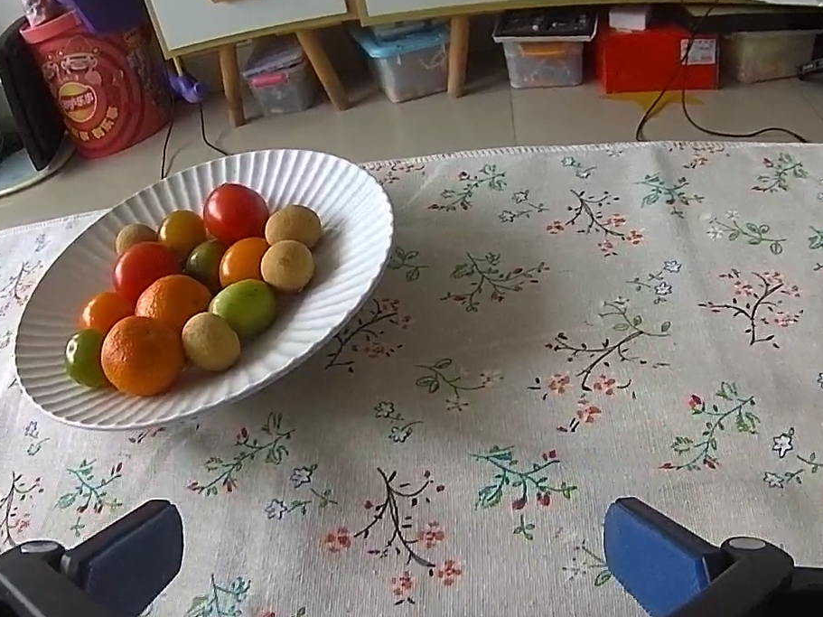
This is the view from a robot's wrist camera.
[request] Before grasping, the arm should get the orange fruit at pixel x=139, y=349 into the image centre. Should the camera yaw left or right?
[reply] left
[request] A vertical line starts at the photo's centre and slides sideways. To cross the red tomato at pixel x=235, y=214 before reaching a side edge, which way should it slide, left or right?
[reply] left
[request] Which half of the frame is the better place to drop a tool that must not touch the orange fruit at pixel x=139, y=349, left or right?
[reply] right
